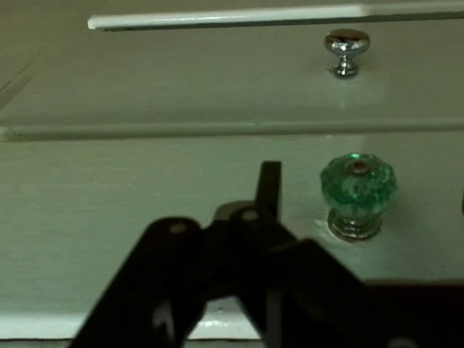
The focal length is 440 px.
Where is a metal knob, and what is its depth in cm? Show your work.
Location: (347, 41)
Opposite edges: (347, 29), (347, 78)
Span in the image = 78 − 29 = 49 px
Real span ≈ 3.3 cm
Depth = focal length × real span ÷ span in the image = 440 × 3.3 ÷ 49 = 29.6 cm
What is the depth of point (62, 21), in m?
0.44
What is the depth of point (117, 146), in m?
0.24
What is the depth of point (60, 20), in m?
0.44
